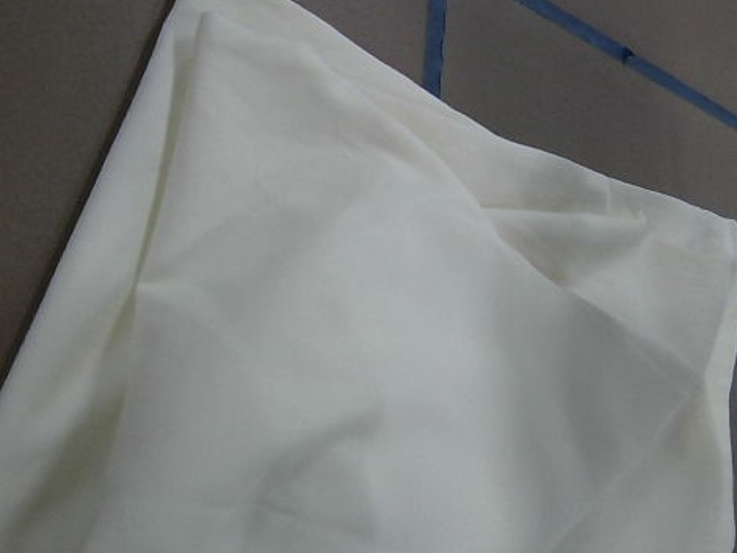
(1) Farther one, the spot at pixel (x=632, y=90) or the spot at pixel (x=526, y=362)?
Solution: spot at pixel (x=632, y=90)
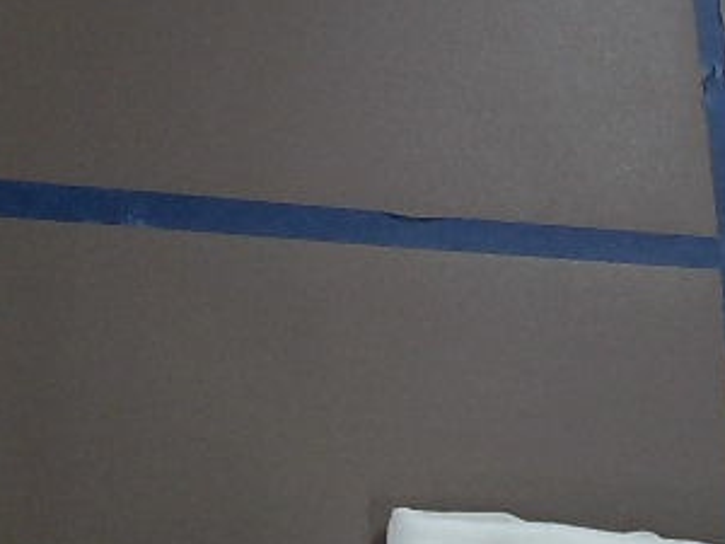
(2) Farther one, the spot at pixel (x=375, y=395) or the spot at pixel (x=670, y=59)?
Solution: spot at pixel (x=670, y=59)
